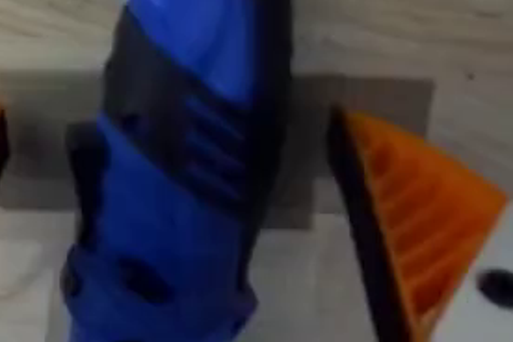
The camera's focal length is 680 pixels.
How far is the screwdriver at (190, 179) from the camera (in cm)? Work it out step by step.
Actual size ≈ 5.2 cm
Edge pixels: (71, 161), (270, 191)
Size in pixels = √((270 - 71)² + (191 - 161)²) = 201 px
Depth = focal length · actual size / size in pixels = 680 · 5.2 / 201 = 17.6 cm
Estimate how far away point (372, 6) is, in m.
0.190
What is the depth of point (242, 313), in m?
0.187
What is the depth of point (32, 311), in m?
0.231
